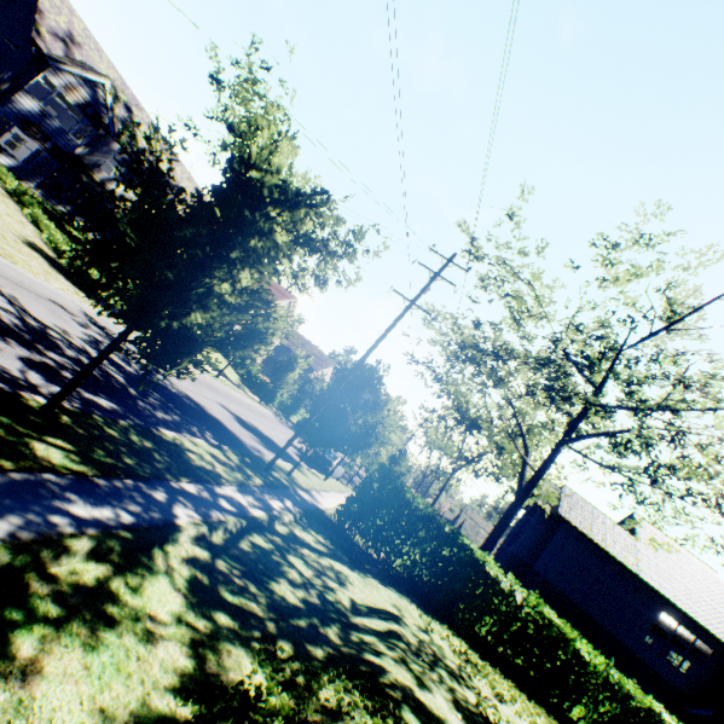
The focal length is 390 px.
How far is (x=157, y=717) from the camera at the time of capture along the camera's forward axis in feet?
11.8

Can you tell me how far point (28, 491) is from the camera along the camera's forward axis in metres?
4.76

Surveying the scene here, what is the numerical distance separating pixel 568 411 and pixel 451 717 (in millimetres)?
10844

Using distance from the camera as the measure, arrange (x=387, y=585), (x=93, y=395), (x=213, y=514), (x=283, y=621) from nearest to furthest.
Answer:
1. (x=283, y=621)
2. (x=213, y=514)
3. (x=93, y=395)
4. (x=387, y=585)

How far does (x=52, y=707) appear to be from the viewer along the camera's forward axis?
3.09 m

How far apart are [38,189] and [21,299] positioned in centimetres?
2363

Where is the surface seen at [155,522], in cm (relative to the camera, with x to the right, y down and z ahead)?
(-335, 260, 625)

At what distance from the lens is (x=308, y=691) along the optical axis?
5370 mm

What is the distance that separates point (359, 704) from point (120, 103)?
40.2 metres

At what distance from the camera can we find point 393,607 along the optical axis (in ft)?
35.9

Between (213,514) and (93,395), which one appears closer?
(213,514)

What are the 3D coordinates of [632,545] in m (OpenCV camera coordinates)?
(16.67, 11.32, 23.78)

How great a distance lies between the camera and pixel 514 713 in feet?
31.1

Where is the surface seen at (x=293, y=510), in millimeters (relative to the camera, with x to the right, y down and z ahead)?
(-2330, 4999, 12986)

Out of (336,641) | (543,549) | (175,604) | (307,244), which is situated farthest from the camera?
(307,244)

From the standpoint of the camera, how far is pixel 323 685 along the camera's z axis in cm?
566

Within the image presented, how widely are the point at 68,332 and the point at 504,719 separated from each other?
1526 cm

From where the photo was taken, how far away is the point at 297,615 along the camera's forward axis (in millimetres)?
7112

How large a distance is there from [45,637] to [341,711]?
3804 mm

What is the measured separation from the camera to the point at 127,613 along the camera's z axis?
4441 mm

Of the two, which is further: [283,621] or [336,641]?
[336,641]

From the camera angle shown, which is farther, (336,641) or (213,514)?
(213,514)

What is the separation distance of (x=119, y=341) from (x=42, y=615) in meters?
4.27
